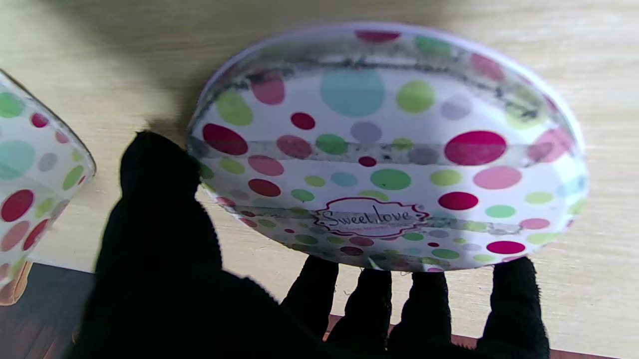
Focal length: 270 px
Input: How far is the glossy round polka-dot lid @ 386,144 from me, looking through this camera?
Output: The depth is 6.5 cm.
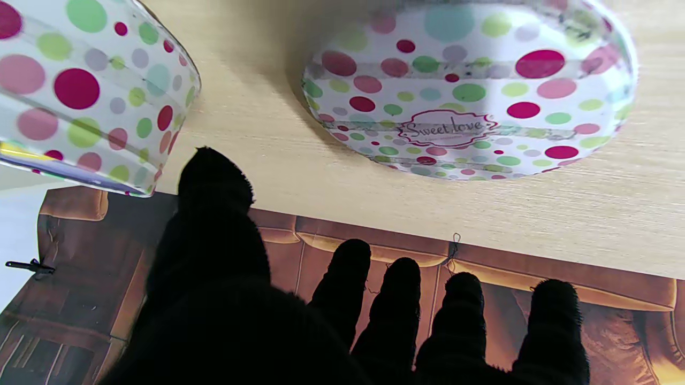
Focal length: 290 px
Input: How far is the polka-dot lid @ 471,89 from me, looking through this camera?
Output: The depth is 10.2 cm.
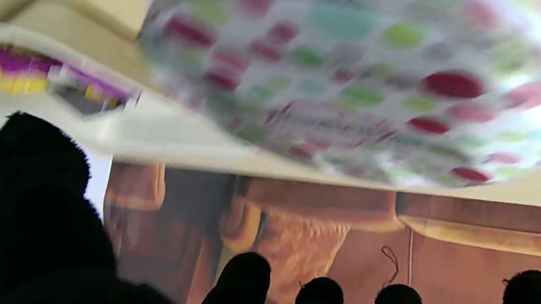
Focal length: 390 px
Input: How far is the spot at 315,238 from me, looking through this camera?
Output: The depth is 84.1 cm.
